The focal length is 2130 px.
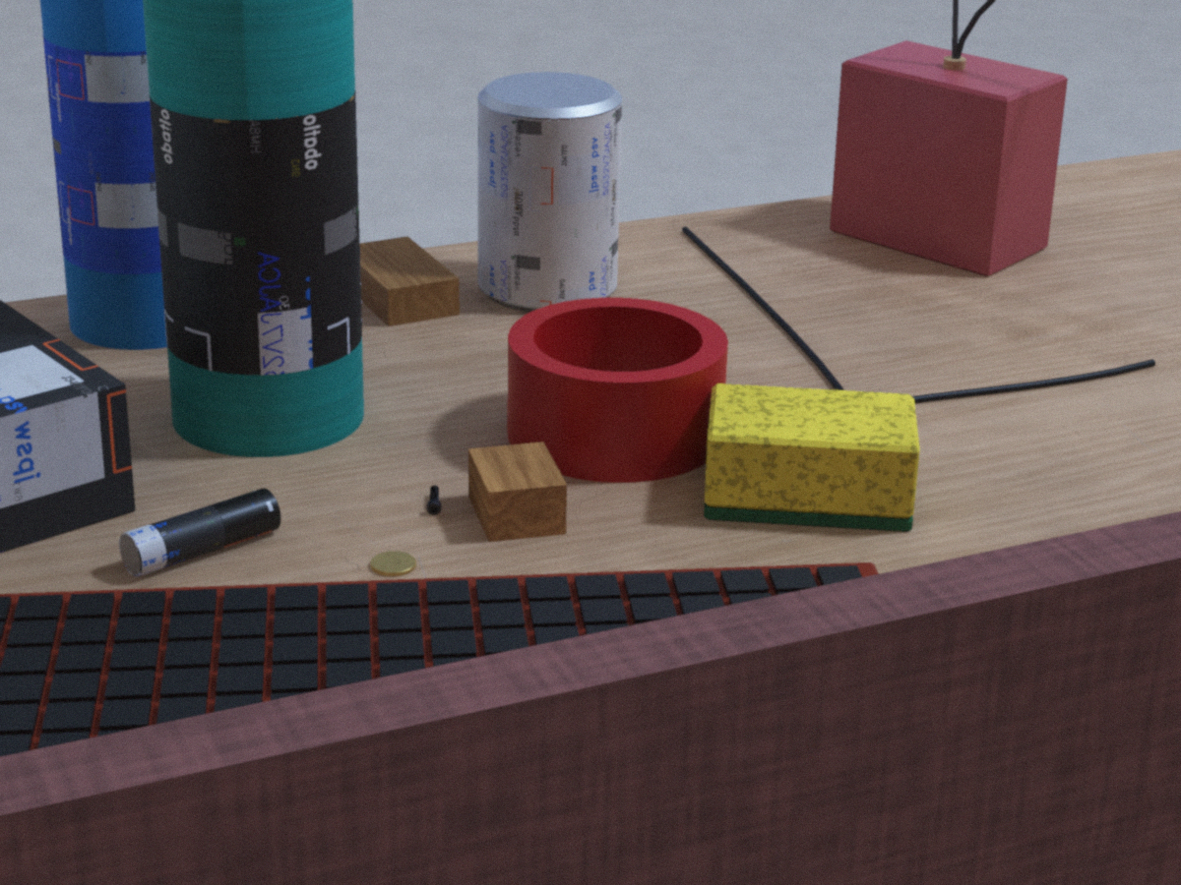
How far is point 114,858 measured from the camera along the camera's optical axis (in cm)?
42.1

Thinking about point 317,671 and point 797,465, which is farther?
point 797,465

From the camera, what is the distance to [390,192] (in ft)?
10.348

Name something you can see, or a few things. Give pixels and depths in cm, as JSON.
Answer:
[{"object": "can", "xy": [548, 189], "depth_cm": 107.4}]

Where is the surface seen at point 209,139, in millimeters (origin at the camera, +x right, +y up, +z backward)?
(-158, 126, -885)

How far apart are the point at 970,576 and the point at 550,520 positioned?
1.303 feet

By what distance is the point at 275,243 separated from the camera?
905 millimetres

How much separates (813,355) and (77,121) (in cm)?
37.2

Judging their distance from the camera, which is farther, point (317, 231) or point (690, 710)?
point (317, 231)

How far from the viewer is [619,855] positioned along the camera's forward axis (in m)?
0.475

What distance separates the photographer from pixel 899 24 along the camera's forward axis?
4.117m

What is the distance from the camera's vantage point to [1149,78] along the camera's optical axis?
380.5 centimetres

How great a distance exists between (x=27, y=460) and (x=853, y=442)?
33.6 centimetres

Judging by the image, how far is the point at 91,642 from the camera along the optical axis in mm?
770

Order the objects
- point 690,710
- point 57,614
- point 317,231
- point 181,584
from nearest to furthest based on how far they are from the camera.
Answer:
point 690,710 → point 57,614 → point 181,584 → point 317,231

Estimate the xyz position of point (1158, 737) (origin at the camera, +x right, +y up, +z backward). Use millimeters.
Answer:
(142, -74, -533)

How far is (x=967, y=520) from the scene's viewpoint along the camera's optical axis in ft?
2.972

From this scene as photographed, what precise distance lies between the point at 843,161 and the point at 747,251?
2.99 inches
